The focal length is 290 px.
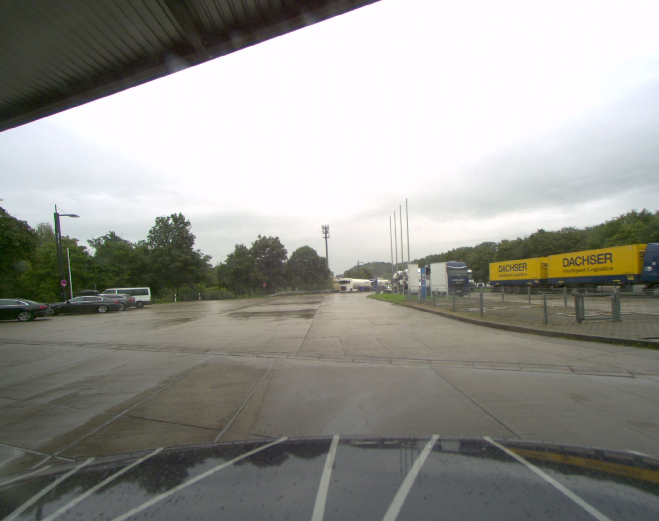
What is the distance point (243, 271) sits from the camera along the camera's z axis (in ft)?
179

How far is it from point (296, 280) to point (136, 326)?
49.7 meters

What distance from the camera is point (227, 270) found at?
60.2 m

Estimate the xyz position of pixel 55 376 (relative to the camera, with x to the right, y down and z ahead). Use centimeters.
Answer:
(-562, 240, 599)

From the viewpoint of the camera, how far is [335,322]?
12.9m

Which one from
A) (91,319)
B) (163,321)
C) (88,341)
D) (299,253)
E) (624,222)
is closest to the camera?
(88,341)

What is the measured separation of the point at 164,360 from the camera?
7.02 metres

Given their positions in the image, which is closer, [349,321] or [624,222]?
[349,321]

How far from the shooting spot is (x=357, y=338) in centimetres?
891

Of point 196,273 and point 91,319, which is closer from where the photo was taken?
point 91,319

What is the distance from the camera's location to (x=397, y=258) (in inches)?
1339

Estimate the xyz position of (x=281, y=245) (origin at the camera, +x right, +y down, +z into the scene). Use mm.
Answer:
(-9756, -2894, 61114)

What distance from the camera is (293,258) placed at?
65.9 metres

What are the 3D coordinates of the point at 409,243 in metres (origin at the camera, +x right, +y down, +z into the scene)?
(7.92, -1.61, 29.19)

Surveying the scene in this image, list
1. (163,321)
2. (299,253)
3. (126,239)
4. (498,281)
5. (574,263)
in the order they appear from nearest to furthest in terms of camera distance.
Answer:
(163,321) < (574,263) < (498,281) < (299,253) < (126,239)

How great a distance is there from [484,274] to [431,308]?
5769 centimetres

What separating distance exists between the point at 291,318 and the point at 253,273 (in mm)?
40937

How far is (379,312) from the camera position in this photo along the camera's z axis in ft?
55.3

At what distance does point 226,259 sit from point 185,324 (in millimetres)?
44719

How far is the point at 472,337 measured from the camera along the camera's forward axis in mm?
8430

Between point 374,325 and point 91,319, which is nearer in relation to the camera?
point 374,325

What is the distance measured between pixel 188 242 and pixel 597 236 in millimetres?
59599

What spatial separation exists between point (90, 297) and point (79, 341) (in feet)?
51.5
